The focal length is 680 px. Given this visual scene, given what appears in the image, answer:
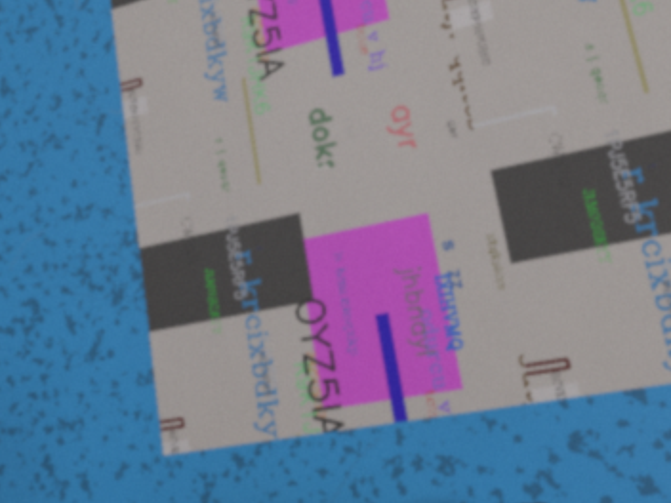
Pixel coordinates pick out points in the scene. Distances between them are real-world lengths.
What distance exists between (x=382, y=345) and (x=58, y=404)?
0.249ft

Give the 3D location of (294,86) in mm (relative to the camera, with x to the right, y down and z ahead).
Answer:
(-9, -37, 151)

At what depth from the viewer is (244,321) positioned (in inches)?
5.73

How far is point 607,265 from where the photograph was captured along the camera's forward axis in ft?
0.434

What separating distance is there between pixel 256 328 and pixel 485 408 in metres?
0.049

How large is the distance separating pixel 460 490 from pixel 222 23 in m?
0.114

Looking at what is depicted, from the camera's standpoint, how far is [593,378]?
130mm

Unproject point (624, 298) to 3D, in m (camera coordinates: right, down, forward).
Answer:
(0.054, 0.009, 0.131)

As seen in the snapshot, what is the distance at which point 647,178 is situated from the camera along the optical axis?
133 mm

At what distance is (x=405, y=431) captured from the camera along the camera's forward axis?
0.135 meters

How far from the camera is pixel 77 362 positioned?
15.2 cm

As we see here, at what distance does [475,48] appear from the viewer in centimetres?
14.4

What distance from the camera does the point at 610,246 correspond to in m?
0.133

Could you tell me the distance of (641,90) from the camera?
0.136 metres

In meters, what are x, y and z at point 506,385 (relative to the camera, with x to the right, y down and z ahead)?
(0.033, 0.026, 0.133)
